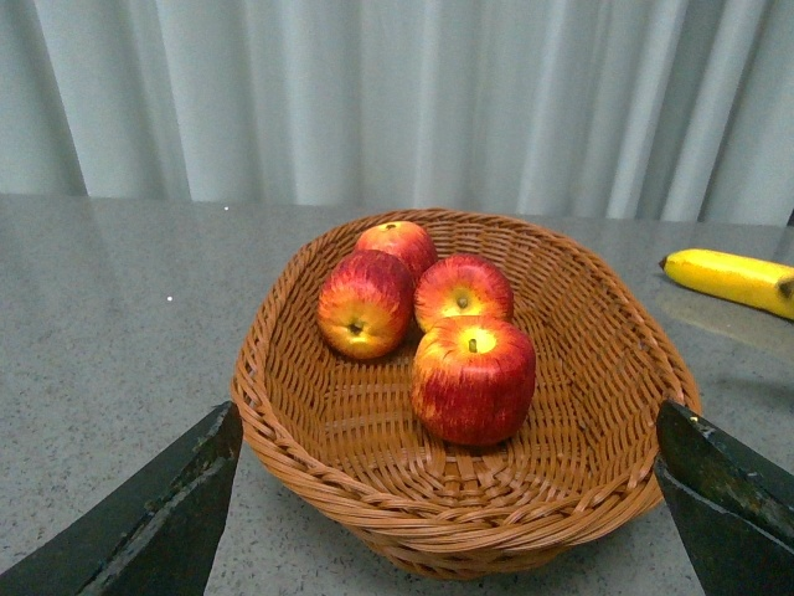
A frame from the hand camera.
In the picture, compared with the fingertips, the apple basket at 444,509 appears lower.
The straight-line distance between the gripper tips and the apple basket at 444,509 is 3.7 inches.
